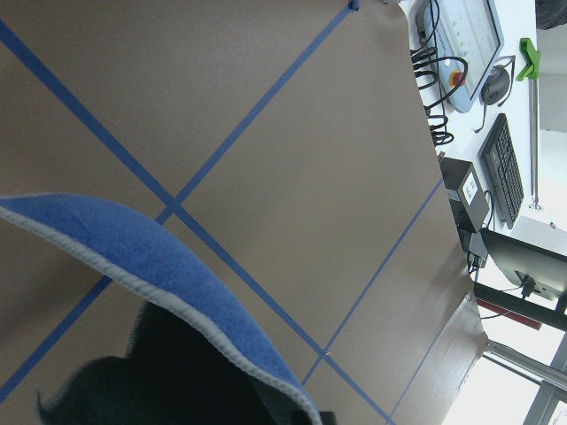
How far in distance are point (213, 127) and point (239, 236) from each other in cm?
13.1

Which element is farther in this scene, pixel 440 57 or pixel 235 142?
pixel 440 57

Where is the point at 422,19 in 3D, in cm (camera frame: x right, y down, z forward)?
(24.9, -35.2, 74.2)

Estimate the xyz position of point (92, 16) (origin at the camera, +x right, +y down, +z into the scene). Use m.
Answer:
(-0.146, -0.152, 0.314)

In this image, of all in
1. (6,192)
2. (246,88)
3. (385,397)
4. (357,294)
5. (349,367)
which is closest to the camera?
(6,192)

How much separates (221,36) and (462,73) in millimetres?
640

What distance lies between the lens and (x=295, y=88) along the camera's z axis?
0.474m

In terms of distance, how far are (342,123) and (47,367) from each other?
1.398 feet

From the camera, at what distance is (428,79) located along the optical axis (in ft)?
2.597

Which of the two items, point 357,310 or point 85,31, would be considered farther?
point 357,310

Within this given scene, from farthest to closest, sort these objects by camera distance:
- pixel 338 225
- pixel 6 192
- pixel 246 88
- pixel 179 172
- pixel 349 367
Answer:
pixel 349 367
pixel 338 225
pixel 246 88
pixel 179 172
pixel 6 192

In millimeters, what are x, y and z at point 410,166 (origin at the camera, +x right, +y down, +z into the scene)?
(214, -83, 696)

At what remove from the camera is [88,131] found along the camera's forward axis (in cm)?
33.4

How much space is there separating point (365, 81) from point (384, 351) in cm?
53.6

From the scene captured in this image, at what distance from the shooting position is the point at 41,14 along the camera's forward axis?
291 millimetres

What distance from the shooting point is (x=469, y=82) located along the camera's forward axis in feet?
3.044

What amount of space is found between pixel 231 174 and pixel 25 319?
23.0cm

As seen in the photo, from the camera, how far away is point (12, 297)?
329 millimetres

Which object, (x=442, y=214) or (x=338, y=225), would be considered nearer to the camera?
(x=338, y=225)

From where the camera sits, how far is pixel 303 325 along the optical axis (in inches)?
24.06

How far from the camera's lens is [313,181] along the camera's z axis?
538 mm

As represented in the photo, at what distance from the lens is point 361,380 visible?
0.786 metres

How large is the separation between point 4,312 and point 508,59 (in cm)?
120.7
